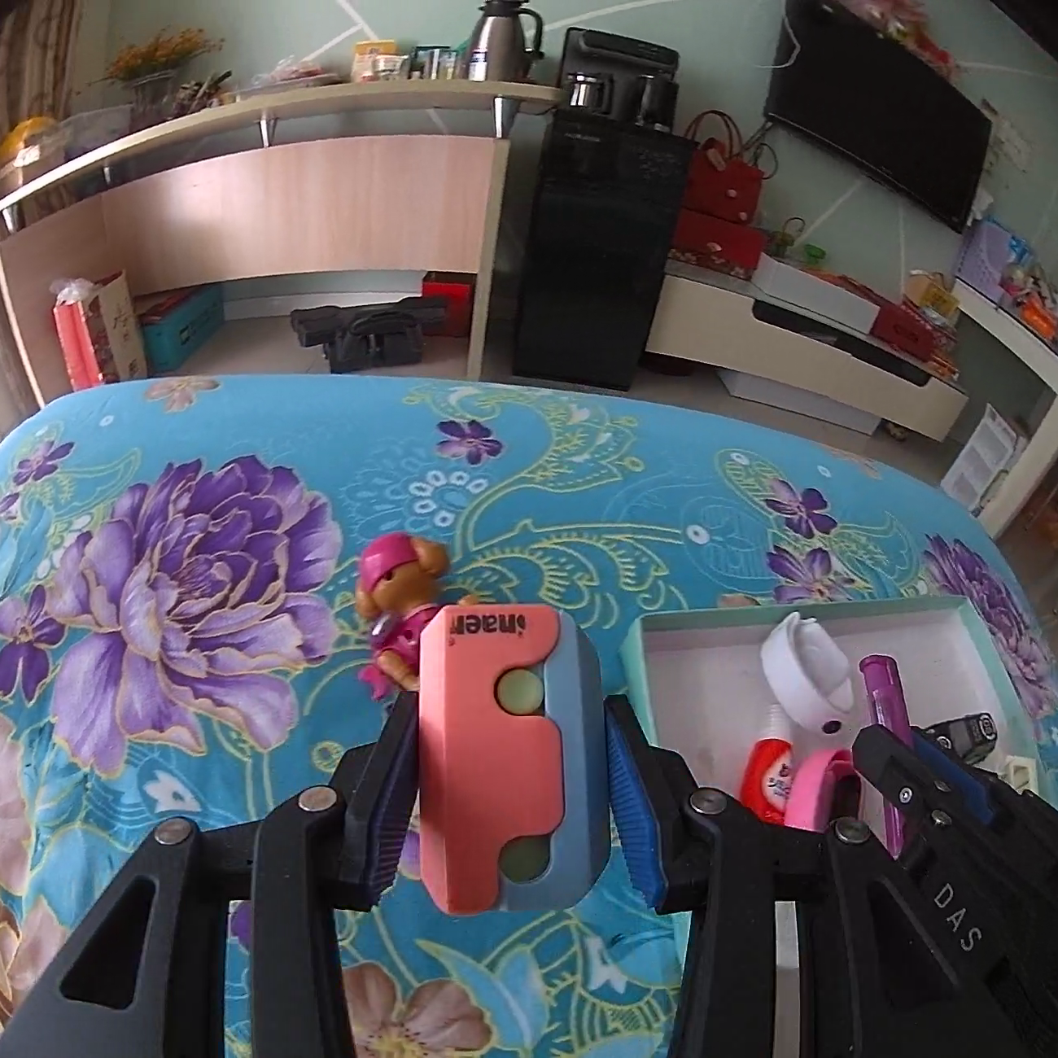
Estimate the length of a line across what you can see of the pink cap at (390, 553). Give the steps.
Actual size ≈ 2.9 cm
Edges: (358, 575), (411, 539)
Apparent size = sqrt((411 - 358)^2 + (575 - 539)^2) = 64 px
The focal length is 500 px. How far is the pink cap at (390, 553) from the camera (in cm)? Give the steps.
Distance from the camera = focal length * actual size / apparent size = 500 * 2.9 / 64 = 22.7 cm
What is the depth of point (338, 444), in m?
0.307
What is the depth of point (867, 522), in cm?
32.8
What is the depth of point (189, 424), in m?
0.311
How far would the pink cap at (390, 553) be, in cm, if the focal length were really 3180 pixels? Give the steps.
Distance from the camera = focal length * actual size / apparent size = 3180 * 2.9 / 64 = 144.1 cm
